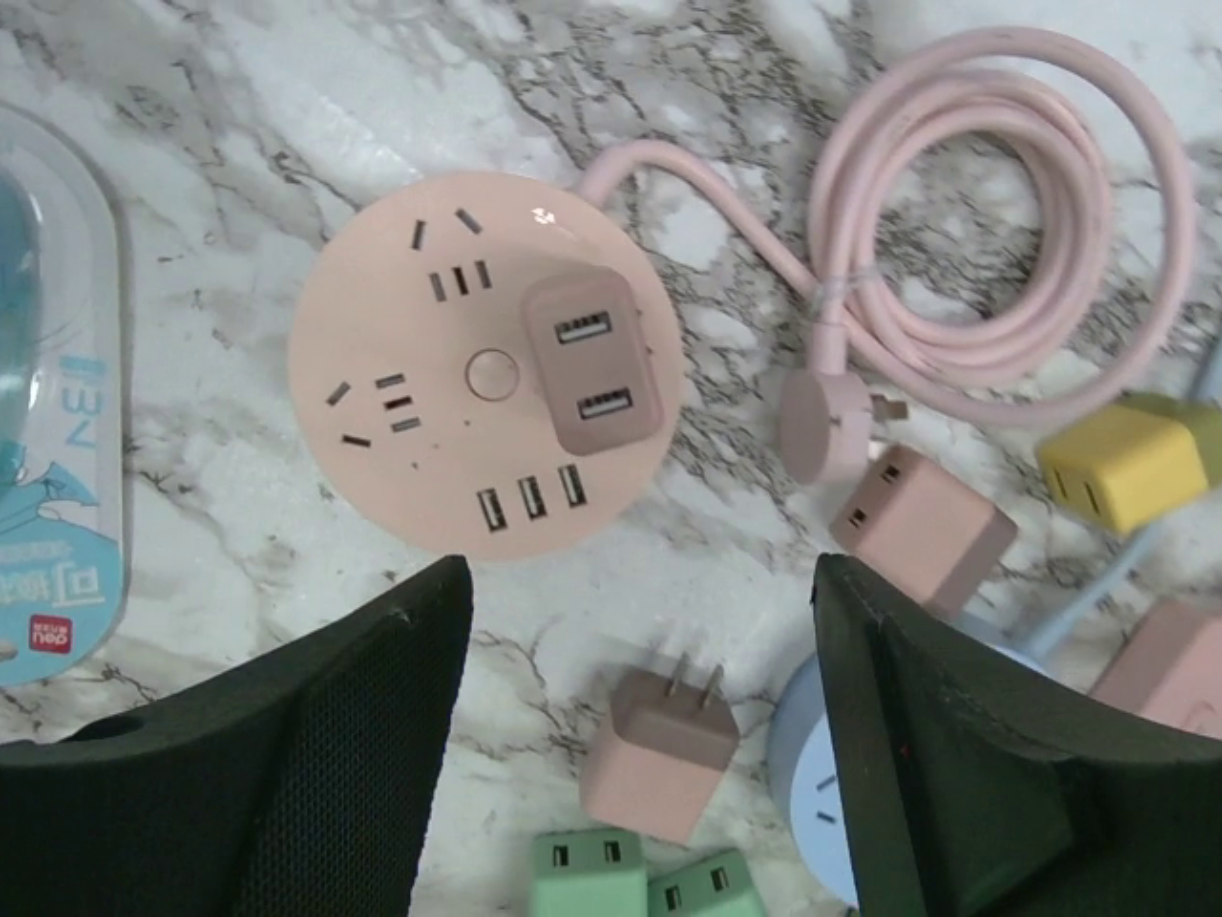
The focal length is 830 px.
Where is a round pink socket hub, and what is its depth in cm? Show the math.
Location: (424, 425)
Edges: (289, 366), (682, 366)
Apparent size = 682 − 289 = 393 px
Physical size ≈ 11.0 cm
Depth = focal length × physical size ÷ apparent size = 830 × 11.0 ÷ 393 = 23.2 cm
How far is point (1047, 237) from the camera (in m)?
0.27
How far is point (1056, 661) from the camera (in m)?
0.32
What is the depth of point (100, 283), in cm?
23.2
